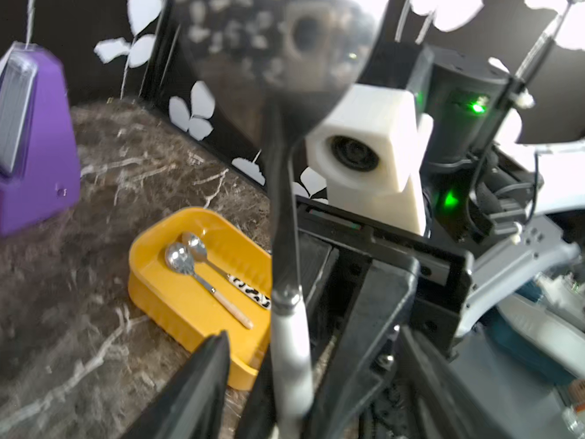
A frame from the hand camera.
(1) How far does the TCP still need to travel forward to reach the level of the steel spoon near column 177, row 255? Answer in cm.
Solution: ~28.6 centimeters
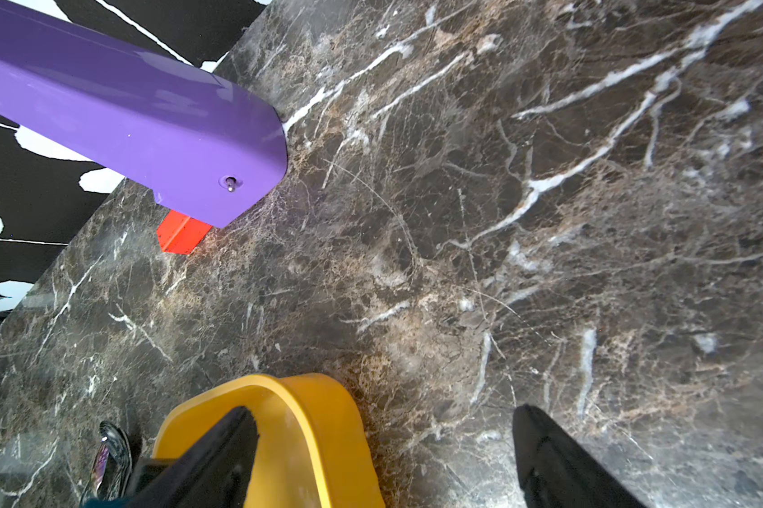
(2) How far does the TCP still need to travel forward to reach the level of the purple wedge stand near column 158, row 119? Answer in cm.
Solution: ~15.9 centimeters
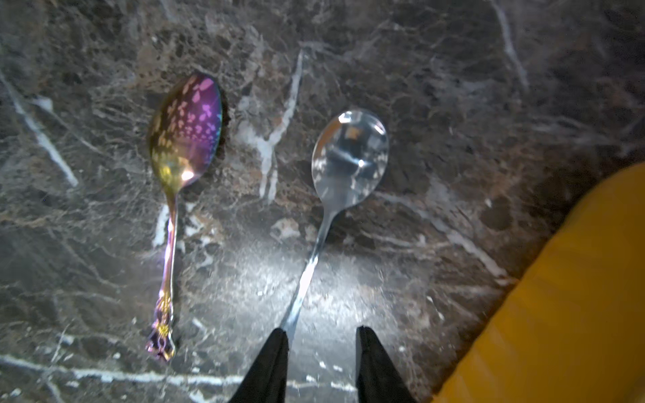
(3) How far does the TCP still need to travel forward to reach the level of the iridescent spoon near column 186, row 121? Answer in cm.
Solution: ~4.9 centimeters
